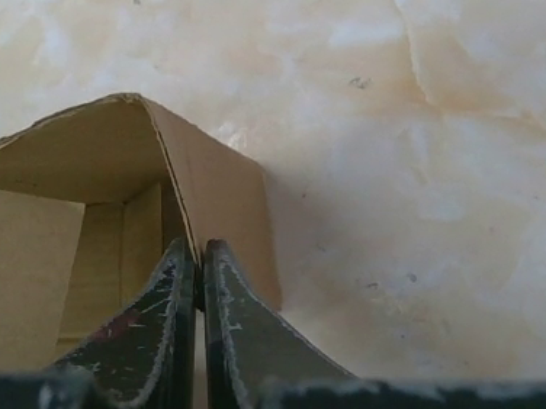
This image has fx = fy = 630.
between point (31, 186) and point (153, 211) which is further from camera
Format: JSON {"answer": "point (153, 211)"}
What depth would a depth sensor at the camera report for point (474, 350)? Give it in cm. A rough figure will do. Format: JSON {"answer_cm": 18}
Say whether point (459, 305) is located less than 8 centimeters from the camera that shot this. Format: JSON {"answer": false}
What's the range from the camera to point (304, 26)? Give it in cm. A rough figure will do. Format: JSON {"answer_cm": 22}
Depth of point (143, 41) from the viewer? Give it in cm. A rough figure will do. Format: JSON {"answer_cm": 24}
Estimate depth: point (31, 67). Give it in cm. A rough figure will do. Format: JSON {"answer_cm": 26}
